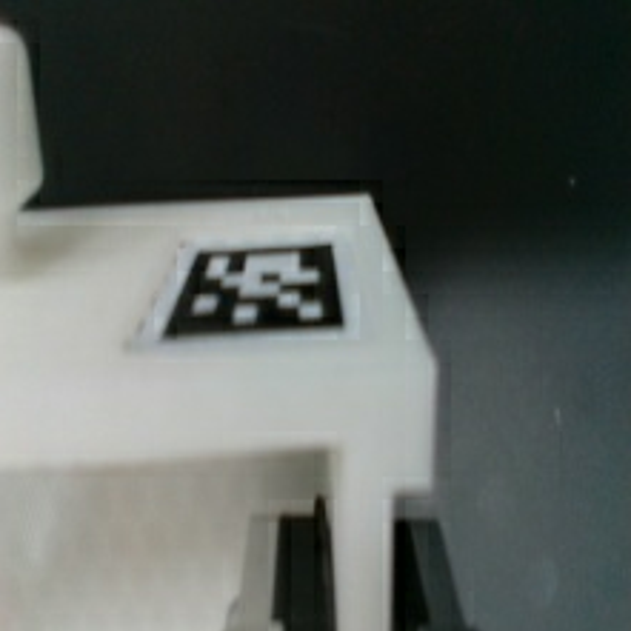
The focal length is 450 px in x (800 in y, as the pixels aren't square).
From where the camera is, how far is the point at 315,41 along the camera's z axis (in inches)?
3.07

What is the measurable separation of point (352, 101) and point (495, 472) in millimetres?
55

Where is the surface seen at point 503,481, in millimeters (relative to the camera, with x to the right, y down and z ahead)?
(41, 20, 99)

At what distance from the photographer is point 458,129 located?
0.082 m

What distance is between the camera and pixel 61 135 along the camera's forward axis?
0.080 m

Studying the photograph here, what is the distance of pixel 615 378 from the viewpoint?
0.094m

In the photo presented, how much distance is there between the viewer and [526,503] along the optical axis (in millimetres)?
100

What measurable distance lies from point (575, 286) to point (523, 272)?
0.011 meters

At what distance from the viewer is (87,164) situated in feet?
0.267

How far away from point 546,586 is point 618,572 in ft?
0.057

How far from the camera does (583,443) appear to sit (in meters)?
0.097

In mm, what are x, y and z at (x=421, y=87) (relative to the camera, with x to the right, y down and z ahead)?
(19, -23, 80)

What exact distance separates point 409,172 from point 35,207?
6.9 centimetres

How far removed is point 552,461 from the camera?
0.098 metres

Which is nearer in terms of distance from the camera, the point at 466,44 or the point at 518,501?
the point at 466,44

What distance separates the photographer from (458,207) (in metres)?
0.085

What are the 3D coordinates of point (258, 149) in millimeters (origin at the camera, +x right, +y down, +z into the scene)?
(-10, -17, 82)

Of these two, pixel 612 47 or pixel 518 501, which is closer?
pixel 612 47

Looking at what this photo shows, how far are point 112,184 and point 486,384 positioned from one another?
0.076 m

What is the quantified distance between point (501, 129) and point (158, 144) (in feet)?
0.203
